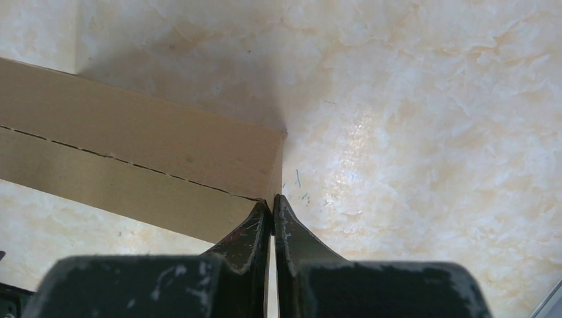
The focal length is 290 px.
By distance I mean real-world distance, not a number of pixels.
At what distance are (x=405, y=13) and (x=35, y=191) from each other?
0.521 meters

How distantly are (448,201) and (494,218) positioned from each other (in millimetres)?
64

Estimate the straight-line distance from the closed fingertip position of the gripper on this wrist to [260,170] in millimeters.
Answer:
17

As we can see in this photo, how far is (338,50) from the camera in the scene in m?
0.304

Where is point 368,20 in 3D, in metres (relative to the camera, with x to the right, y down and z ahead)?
(0.090, -0.144, 0.292)

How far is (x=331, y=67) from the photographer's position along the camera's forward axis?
0.310m

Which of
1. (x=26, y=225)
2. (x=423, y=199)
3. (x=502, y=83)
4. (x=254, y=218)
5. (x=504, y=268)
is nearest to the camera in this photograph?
(x=254, y=218)

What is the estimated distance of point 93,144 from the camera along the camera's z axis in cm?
15.5

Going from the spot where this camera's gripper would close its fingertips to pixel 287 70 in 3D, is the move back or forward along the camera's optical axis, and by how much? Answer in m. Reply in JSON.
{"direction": "forward", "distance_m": 0.166}

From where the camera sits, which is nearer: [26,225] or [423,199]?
[423,199]

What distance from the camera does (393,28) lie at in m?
0.292

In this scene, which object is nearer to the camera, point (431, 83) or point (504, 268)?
point (431, 83)

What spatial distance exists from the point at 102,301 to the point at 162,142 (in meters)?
0.142

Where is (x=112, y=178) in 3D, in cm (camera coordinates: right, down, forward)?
(-9.4, 1.0, 15.9)

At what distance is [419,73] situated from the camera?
30.5cm

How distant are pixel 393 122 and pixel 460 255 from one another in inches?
8.17

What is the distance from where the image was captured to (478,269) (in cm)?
38.1

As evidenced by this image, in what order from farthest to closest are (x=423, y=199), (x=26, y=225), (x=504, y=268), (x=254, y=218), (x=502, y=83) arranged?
(x=26, y=225) → (x=504, y=268) → (x=423, y=199) → (x=502, y=83) → (x=254, y=218)

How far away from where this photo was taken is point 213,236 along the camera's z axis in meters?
0.165

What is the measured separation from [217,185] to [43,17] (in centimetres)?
33.9

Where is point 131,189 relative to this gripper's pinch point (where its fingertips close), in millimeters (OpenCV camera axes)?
(-81, -4, 12)

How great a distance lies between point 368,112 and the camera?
0.324 m

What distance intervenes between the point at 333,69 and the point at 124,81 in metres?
0.242

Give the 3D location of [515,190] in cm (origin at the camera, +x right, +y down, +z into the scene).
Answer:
(28.2, 3.5, 34.0)

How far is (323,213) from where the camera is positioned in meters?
0.371

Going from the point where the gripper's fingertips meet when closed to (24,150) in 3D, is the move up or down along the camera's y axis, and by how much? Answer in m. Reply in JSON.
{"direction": "up", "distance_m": 0.027}

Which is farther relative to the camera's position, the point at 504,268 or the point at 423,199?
the point at 504,268
